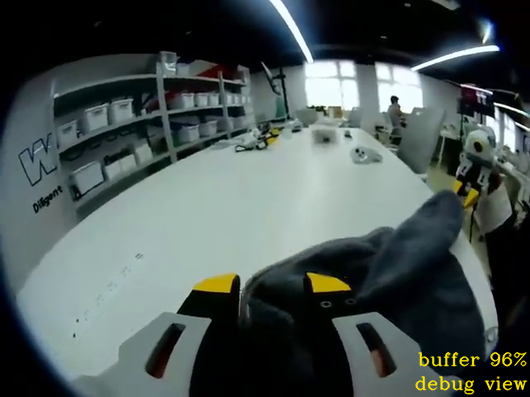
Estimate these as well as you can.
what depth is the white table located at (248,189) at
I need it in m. 0.45 m
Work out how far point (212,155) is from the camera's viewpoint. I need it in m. 0.94 m
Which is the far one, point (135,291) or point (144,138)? point (144,138)
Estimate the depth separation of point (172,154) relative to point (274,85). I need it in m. 0.49 m
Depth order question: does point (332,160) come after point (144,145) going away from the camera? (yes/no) no
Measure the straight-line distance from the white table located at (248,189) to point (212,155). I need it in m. 0.60 m
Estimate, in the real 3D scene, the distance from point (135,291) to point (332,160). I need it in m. 0.65 m
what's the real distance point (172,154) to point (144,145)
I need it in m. 0.44 m
